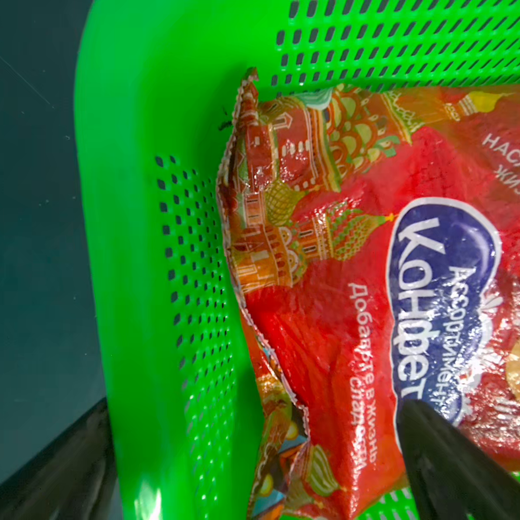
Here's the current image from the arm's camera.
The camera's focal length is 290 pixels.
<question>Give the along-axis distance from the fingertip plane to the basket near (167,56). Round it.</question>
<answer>4 cm.</answer>
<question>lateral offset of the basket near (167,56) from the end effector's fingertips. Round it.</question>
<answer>Left 3 cm.</answer>
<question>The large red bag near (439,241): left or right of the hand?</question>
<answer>Right.</answer>
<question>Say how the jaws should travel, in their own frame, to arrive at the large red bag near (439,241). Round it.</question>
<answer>Right 7 cm, up 4 cm and forward 5 cm.</answer>
